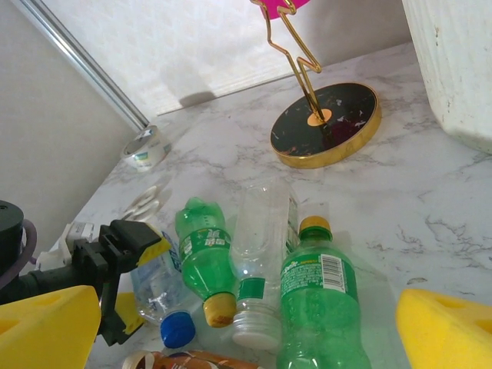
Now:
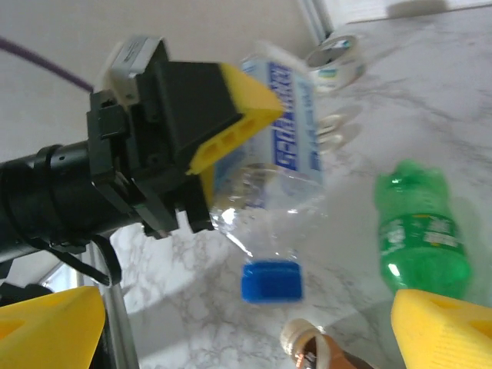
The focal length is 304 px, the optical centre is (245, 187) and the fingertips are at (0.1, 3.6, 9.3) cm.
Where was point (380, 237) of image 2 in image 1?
[180, 253]
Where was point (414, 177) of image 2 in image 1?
[197, 208]
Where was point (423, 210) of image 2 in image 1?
[203, 226]
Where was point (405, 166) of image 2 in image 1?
[191, 202]
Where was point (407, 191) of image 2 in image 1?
[193, 217]
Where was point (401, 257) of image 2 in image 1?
[190, 260]
